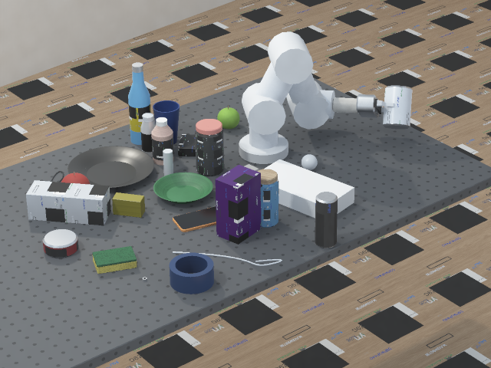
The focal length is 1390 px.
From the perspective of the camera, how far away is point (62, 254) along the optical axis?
10.994 feet

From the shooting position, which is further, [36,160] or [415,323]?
[415,323]

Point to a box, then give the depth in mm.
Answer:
(306, 187), 3552 mm

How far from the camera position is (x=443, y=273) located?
4.877 meters

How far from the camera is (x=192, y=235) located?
3.442 meters

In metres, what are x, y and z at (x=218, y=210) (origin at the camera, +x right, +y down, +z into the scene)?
(-0.067, 0.065, 3.398)

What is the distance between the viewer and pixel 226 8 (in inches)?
275.48

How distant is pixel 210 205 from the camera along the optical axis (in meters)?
3.567

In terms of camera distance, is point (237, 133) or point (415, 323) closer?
point (237, 133)

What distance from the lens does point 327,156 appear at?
378.9 cm

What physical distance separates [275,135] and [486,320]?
1.275 meters

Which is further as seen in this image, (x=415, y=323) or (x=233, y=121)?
(x=415, y=323)

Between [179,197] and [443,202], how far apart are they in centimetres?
68.1

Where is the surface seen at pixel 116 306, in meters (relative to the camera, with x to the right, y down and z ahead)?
(-0.296, 0.280, 3.180)

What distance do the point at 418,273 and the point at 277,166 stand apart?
1385mm

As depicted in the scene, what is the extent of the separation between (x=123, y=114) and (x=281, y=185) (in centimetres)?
250.9

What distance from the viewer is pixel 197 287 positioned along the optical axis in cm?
321.2

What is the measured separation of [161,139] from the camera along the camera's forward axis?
371.8cm
